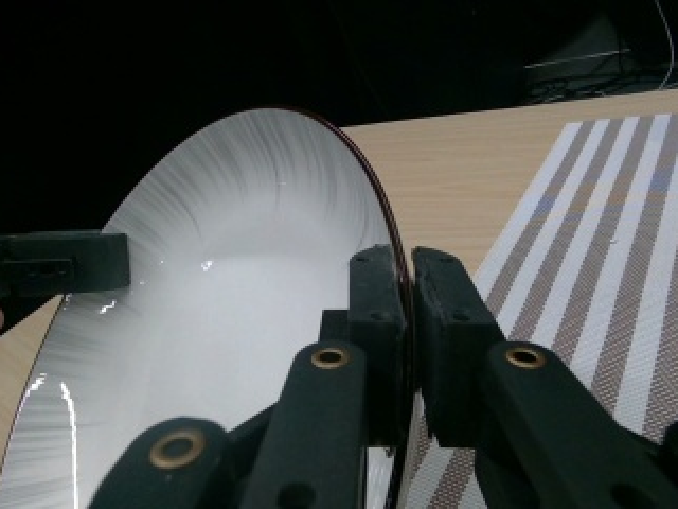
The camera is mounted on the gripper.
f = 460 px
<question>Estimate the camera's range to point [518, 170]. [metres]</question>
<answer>about 0.384 m</answer>
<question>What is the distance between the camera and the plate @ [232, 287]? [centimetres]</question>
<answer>about 18.5 cm</answer>
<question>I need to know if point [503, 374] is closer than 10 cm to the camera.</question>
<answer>yes</answer>
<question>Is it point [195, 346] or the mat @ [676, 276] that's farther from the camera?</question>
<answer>the mat @ [676, 276]</answer>
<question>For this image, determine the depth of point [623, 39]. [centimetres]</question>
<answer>about 183.2 cm</answer>
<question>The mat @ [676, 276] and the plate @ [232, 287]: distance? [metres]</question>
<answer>about 0.228 m</answer>
